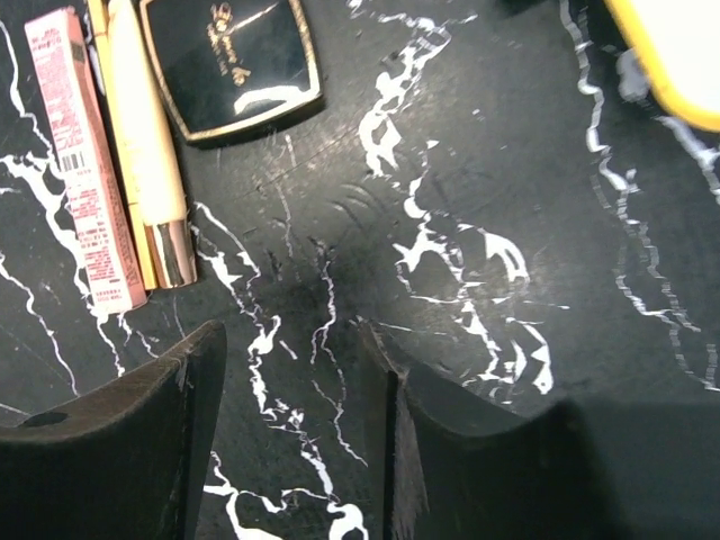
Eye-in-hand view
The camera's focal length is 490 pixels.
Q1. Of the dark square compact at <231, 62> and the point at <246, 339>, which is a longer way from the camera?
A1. the point at <246, 339>

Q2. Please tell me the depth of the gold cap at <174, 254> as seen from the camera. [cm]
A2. around 20.5 cm

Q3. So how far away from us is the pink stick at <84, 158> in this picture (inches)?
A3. around 7.8 in

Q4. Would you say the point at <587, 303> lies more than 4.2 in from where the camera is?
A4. yes

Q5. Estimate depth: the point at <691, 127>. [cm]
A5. around 21.4 cm

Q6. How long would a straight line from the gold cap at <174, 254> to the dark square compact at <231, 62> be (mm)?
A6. around 83 mm

